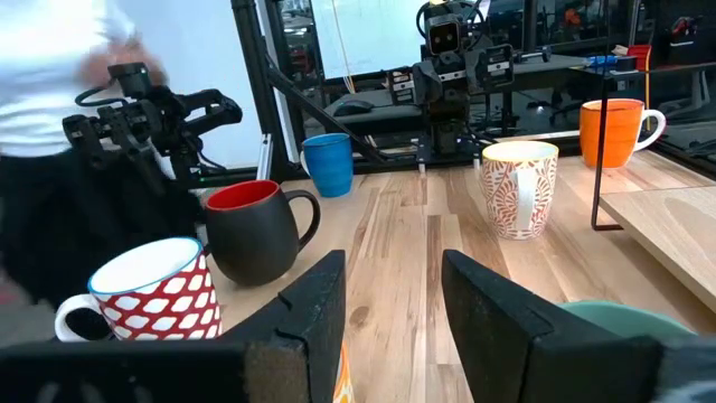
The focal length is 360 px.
**From where the camera sits, does the point at (395, 218) lie nearer than the point at (266, 317)?
1: No 2: Yes**
1: No

**From where the camera sits, does the point at (659, 181) lie nearer than the point at (568, 152)?
1: No 2: Yes**
2: Yes

**From where the camera sits, does the point at (327, 373) lie nearer than the point at (363, 327)?
1: No 2: Yes**
2: Yes

**Using depth, how far is the point at (395, 218) from the point at (483, 253)?
1: 6.9 centimetres 2: 15.9 centimetres 3: 24.2 centimetres 4: 10.5 centimetres**
2: 15.9 centimetres

**what is distance between the point at (327, 373) and the point at (568, 152)
1: 77.1 centimetres 2: 166.0 centimetres**
1: 77.1 centimetres

**What's the depth to the point at (483, 253)?
1: 43.3 centimetres 2: 18.1 centimetres 3: 28.0 centimetres 4: 11.7 centimetres**
1: 43.3 centimetres

